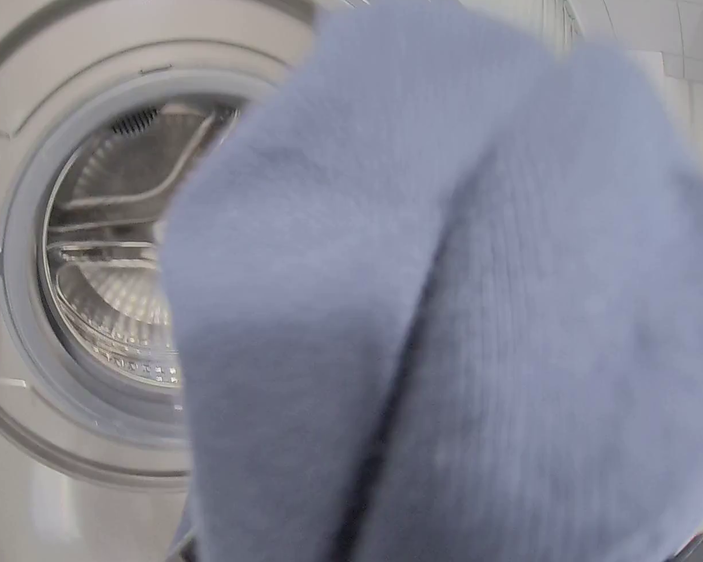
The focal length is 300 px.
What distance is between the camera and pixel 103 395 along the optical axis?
0.18m

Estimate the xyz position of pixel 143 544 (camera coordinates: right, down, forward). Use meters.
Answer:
(-0.247, 0.334, 0.226)

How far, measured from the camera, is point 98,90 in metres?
0.13

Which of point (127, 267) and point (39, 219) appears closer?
point (39, 219)

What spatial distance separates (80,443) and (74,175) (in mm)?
390

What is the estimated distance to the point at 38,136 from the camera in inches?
4.36

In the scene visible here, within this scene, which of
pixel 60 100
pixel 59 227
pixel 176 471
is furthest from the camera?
pixel 59 227

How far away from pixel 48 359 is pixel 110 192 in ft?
1.04

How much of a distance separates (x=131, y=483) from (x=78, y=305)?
0.35 metres

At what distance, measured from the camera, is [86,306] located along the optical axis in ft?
1.27

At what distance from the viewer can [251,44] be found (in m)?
0.18

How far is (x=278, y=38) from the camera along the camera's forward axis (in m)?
0.19

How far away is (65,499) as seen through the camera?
15.8 centimetres

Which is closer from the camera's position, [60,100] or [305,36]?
[60,100]

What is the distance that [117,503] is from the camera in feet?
0.64

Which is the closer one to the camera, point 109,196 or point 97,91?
point 97,91

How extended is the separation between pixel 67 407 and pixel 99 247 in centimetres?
31.8

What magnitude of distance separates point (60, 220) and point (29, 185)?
31.5 centimetres

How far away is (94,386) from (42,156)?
0.18 metres

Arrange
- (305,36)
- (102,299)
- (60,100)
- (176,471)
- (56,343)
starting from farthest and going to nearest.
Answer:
(102,299) → (176,471) → (305,36) → (56,343) → (60,100)

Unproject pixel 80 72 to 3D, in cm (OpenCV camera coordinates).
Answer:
(-16.2, -14.0, 11.7)

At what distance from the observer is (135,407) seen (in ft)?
0.70

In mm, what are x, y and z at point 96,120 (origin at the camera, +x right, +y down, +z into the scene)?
(-151, -106, 130)
